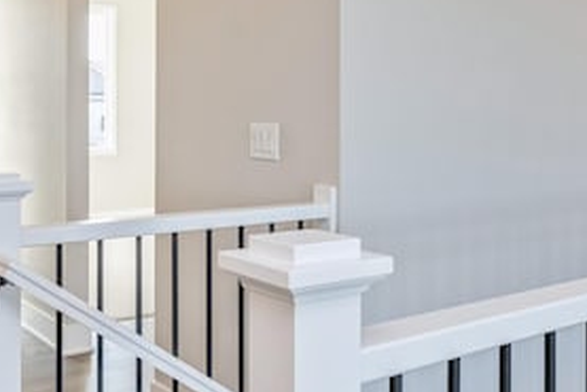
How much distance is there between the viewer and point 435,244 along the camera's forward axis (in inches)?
99.2

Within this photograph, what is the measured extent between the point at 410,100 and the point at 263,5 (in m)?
0.59

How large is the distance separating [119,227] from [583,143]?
1.84 m

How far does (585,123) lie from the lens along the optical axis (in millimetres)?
2935

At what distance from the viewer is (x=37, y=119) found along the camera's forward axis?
4.21 metres

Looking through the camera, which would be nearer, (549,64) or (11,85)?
(549,64)

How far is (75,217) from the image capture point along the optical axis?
3947 mm

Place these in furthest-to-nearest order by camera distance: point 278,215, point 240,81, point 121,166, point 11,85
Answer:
point 121,166
point 11,85
point 240,81
point 278,215

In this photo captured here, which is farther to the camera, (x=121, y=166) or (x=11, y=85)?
(x=121, y=166)

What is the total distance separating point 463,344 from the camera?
0.94 meters

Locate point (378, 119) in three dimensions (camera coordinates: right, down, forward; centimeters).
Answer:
(26, -23, 235)

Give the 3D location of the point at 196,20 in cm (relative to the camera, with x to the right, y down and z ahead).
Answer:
(-36, -66, 288)

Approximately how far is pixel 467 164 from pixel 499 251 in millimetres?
345

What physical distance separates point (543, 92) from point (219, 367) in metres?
1.51

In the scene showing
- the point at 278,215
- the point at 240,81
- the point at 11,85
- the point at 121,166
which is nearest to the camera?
the point at 278,215

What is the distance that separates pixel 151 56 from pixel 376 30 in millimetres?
4722

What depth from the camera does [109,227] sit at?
1.95 meters

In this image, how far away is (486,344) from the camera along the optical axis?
3.14 feet

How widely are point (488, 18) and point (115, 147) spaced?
460 cm

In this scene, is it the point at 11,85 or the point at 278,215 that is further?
the point at 11,85

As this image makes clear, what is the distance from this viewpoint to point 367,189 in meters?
2.34

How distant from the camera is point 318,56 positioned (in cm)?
233

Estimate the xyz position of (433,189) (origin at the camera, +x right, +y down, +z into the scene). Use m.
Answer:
(0.45, -0.02, 2.50)
